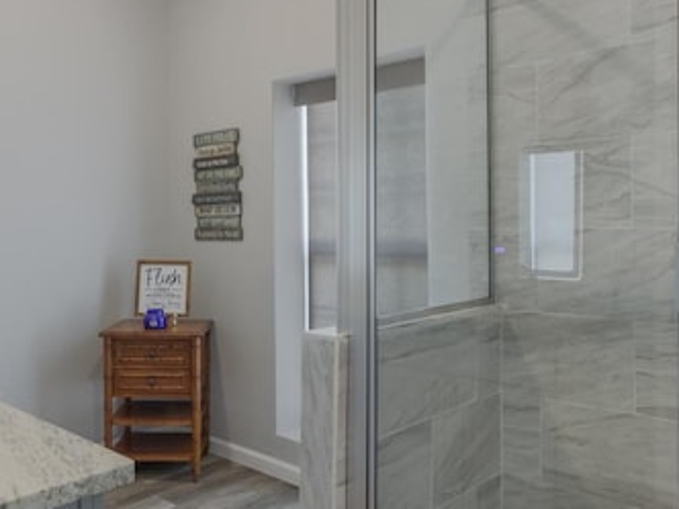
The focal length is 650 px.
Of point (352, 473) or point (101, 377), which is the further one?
point (101, 377)

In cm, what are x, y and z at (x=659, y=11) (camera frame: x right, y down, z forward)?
(85, -66, 185)

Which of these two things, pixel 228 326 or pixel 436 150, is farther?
pixel 228 326

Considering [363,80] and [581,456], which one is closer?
[363,80]

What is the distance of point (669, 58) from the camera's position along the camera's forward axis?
173cm

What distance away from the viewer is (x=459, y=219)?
2.17 m

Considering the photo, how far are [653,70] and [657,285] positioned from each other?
24.3 inches

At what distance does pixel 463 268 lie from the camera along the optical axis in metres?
2.19

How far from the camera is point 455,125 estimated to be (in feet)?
7.12

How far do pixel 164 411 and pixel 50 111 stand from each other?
1.57 meters

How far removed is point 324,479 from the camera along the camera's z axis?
5.70ft

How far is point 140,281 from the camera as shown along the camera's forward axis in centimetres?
324

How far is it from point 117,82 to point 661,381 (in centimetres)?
272

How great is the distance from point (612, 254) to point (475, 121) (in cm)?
60

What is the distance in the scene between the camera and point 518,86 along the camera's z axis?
2.24 metres

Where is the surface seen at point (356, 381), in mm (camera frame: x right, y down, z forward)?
(39, 335, 1740)

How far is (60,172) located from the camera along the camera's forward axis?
3.00 meters

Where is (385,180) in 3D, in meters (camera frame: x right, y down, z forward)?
(0.12, -0.21, 1.83)

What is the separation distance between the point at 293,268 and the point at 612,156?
156 centimetres

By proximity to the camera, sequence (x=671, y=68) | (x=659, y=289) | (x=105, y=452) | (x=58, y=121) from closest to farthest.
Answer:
(x=105, y=452) → (x=671, y=68) → (x=659, y=289) → (x=58, y=121)

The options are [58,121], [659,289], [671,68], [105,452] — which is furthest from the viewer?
[58,121]

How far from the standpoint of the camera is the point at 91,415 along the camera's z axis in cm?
318

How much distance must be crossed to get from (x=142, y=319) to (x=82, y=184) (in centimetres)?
75
